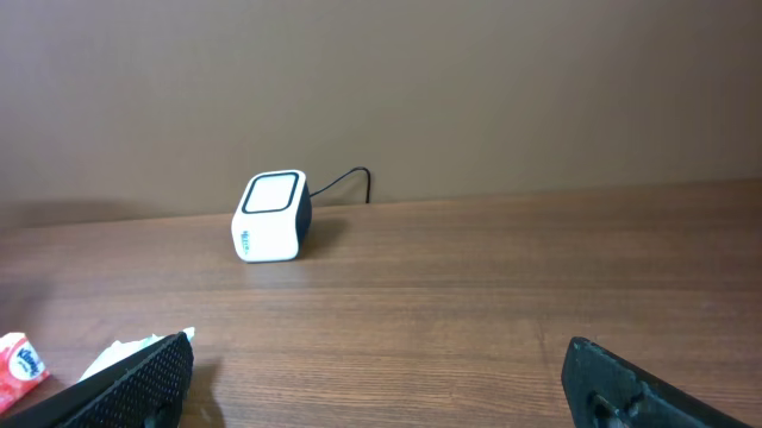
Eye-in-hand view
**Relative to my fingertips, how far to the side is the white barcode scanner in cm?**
13.7 to the left

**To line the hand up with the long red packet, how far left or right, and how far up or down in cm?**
32.3 to the left; 20.0 down

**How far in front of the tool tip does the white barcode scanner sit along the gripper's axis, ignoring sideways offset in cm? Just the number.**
38.6

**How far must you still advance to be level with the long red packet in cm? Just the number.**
18.4

